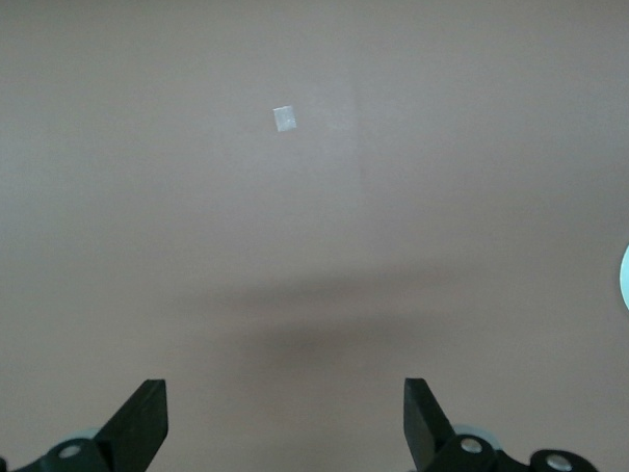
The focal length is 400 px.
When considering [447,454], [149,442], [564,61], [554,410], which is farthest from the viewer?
[554,410]

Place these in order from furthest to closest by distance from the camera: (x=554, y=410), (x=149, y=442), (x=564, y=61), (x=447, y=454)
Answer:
(x=554, y=410) > (x=564, y=61) > (x=149, y=442) > (x=447, y=454)

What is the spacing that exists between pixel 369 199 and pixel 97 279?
15.31 inches

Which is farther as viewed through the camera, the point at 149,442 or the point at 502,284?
the point at 502,284

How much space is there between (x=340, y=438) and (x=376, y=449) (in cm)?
5.5

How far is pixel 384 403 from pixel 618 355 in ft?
1.07

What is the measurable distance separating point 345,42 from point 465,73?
6.16 inches

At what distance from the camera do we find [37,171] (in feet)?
1.76

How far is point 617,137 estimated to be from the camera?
20.25 inches

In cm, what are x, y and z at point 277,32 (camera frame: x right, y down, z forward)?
(-4.8, -25.8, 50.8)

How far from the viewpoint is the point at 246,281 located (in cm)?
54.7

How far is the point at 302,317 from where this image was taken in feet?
1.81

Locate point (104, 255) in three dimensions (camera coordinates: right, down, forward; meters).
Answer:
(-0.288, 0.026, 0.547)

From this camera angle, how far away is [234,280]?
0.55 meters

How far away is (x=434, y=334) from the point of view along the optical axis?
551 millimetres

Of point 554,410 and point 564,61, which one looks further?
point 554,410

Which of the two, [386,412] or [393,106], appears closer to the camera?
[393,106]

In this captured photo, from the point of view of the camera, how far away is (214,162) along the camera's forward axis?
52.9cm

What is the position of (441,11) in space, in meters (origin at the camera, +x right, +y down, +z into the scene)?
(0.158, -0.280, 0.500)

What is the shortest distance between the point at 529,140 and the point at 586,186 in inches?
3.82

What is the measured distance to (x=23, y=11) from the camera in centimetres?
51.1

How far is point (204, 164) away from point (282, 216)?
0.12 m

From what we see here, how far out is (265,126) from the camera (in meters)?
0.52
